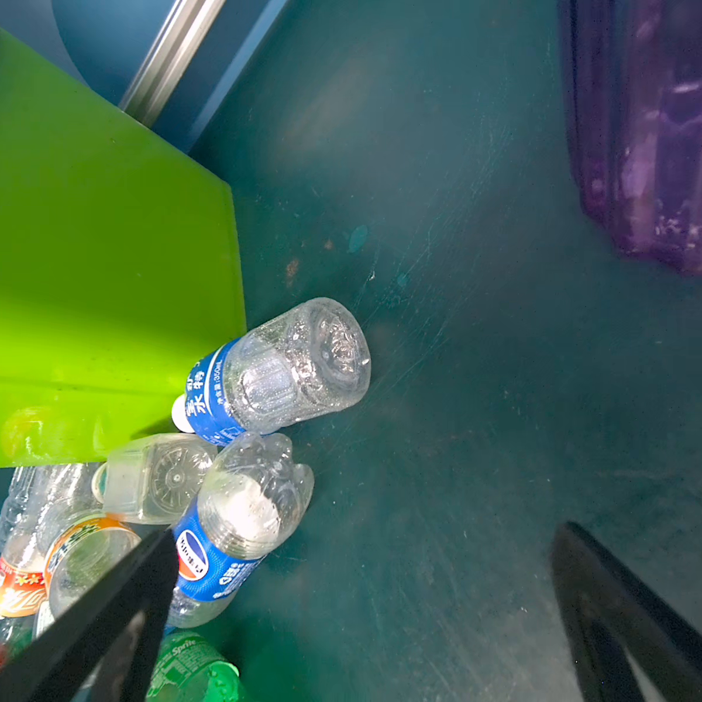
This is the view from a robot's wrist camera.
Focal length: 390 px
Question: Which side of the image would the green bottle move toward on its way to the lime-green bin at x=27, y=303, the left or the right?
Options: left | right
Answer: left

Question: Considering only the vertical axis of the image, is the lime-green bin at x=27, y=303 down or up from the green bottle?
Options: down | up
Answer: up

